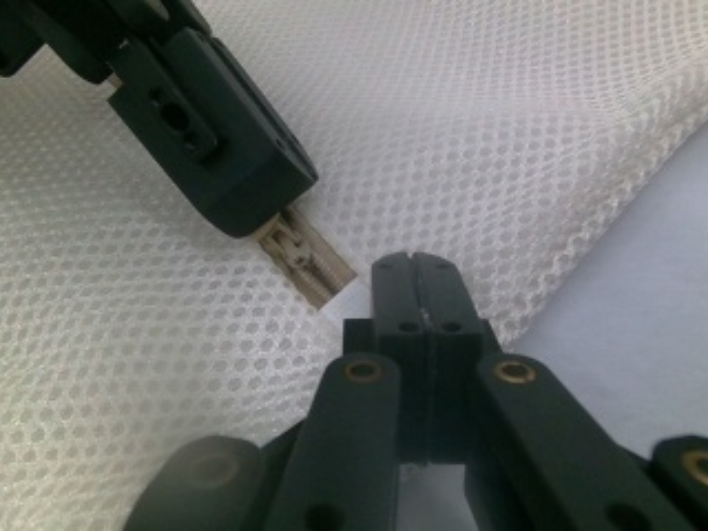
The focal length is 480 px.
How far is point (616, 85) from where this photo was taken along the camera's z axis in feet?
0.422

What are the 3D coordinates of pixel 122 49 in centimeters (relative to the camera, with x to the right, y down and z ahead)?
(-4.8, -4.5, 10.1)

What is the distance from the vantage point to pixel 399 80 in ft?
0.475

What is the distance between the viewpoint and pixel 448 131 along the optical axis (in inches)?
4.64

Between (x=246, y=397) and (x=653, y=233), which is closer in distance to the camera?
(x=246, y=397)

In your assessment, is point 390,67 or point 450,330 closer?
point 450,330

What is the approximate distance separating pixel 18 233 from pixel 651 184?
0.151m

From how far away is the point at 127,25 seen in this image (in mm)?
100

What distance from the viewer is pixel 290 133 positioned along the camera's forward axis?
113 millimetres

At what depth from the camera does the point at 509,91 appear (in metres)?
0.134

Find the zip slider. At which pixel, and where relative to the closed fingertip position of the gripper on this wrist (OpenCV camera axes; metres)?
[293, 253], offset (-0.025, -0.009, -0.013)

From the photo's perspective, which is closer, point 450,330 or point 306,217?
point 450,330

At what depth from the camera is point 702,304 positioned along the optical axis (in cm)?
10.9

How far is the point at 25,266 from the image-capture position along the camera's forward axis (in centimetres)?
10.0

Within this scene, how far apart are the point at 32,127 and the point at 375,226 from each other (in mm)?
101

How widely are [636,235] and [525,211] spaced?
0.042m

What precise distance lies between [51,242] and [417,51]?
12.0 centimetres

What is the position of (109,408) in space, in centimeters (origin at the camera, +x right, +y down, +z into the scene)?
(-4.2, 2.5, 8.4)
